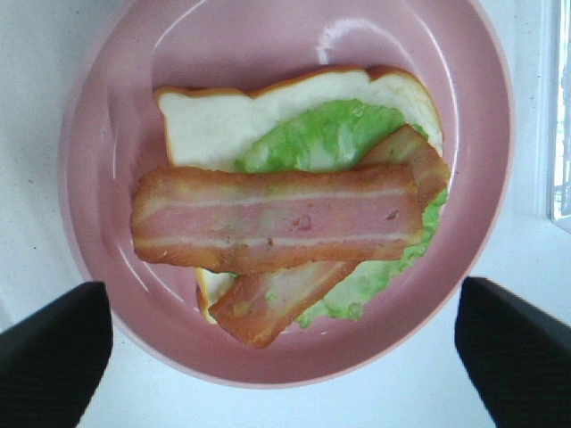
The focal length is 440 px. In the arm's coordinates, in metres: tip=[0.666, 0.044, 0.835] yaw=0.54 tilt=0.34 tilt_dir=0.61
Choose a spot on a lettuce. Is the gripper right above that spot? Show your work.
Lettuce: pixel (327, 137)
Where the gripper would land: (222, 213)
Gap right in the image ≈ 0.046 m
Gap up in the image ≈ 0.031 m
Image right, in the arm's axes = (cos(yaw), sin(yaw)) = (cos(0.54), sin(0.54)) = (0.858, 0.514)
Image up, in the arm's axes = (-sin(yaw), cos(yaw)) = (-0.514, 0.858)
Move = gap right × image right + gap up × image up = 0.046 × (0.858, 0.514) + 0.031 × (-0.514, 0.858) = (0.024, 0.050) m
Goal = tip + move = (0.666, 0.044) + (0.024, 0.050) = (0.690, 0.094) m
Length of the move = √(0.024² + 0.050²) = 0.055 m
Lined up (within 0.02 m)? 0.055 ≥ 0.02, so no
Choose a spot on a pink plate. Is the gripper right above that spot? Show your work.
Pink plate: pixel (244, 44)
Where the gripper would land: (222, 213)
Gap right in the image ≈ 0.017 m
Gap up in the image ≈ 0.068 m
Image right, in the arm's axes = (cos(yaw), sin(yaw)) = (cos(0.54), sin(0.54)) = (0.858, 0.514)
Image up, in the arm's axes = (-sin(yaw), cos(yaw)) = (-0.514, 0.858)
Move = gap right × image right + gap up × image up = 0.017 × (0.858, 0.514) + 0.068 × (-0.514, 0.858) = (-0.020, 0.067) m
Goal = tip + move = (0.666, 0.044) + (-0.020, 0.067) = (0.646, 0.111) m
Length of the move = √((-0.020)² + 0.067²) = 0.070 m
Lined up (within 0.02 m)? 0.070 ≥ 0.02, so no
